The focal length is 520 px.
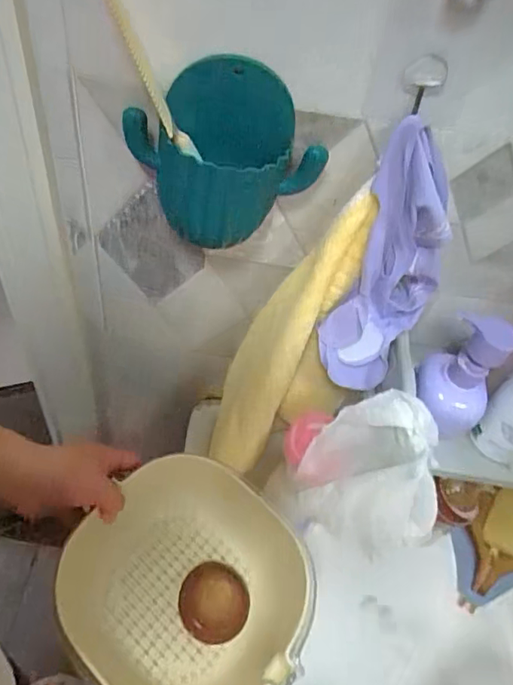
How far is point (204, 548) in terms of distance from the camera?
536 millimetres

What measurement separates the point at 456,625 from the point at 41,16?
690mm

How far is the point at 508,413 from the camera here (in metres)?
0.451

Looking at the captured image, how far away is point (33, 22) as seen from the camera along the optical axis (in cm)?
31.3

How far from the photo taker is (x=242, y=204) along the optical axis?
370 mm

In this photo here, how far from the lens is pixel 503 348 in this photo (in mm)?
418

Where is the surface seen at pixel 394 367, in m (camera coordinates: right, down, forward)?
(0.117, 0.020, 0.466)

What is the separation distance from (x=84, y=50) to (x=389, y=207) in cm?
23.2

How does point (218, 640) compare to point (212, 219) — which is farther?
point (218, 640)

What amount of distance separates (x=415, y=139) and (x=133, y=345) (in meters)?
0.368

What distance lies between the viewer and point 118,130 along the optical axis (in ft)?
1.201

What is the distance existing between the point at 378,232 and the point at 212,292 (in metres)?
0.176

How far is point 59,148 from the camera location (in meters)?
0.389

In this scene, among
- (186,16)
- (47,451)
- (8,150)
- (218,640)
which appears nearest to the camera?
(186,16)

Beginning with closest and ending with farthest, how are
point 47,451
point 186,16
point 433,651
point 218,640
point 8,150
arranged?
point 186,16 → point 8,150 → point 47,451 → point 218,640 → point 433,651

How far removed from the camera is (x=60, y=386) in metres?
0.627

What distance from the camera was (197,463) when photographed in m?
0.519

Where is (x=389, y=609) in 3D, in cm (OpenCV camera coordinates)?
(14.6, 29.5, 63.1)

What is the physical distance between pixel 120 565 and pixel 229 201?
354 millimetres

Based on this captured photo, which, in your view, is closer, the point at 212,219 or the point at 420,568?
the point at 212,219

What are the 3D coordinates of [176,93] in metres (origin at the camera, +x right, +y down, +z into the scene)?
(-0.054, -0.169, 0.337)

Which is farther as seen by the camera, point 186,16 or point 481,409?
point 481,409

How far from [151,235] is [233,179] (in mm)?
128
